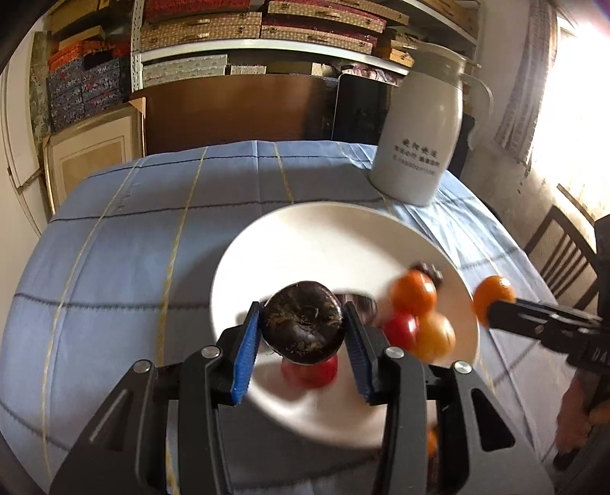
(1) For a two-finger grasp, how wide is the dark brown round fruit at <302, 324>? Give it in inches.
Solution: About 1.6 inches across.
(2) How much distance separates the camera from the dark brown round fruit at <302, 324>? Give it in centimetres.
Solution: Roughly 10.6 centimetres from the viewpoint.
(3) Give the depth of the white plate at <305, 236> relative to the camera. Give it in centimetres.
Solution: Looks like 27.0 centimetres.
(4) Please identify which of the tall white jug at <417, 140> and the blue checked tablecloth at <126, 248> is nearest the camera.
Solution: The blue checked tablecloth, I think.
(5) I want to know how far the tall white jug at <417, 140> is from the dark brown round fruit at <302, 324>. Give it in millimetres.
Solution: They're about 351 millimetres apart.
